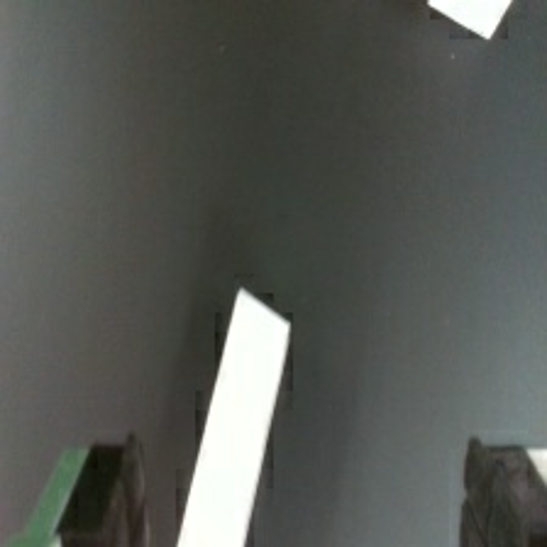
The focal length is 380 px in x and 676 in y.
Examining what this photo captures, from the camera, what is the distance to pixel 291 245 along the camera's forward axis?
17.5cm

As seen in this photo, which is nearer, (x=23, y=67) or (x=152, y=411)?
(x=152, y=411)

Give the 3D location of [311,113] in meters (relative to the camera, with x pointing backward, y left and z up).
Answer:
(-0.182, -0.016, 0.041)

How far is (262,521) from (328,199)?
0.084 metres

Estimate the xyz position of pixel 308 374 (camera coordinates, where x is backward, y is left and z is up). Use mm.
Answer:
(-168, -14, -26)

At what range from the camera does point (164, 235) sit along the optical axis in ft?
0.581

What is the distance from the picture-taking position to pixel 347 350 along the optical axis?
0.168m

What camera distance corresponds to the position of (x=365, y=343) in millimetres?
169

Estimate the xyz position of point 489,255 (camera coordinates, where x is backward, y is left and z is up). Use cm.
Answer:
(-17.1, -9.4, 0.3)

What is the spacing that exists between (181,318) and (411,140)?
11.4 cm

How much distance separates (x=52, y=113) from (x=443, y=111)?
0.185 m

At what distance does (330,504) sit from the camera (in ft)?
0.529

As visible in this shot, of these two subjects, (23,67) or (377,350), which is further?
(23,67)

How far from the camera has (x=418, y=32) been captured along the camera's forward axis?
0.184 metres

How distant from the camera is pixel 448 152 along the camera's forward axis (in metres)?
0.177

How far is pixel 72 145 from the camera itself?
0.183 m

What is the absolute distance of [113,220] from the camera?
0.179 meters

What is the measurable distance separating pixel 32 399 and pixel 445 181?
0.630 ft

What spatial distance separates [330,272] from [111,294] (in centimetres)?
9.9

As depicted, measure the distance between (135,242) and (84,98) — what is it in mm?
49
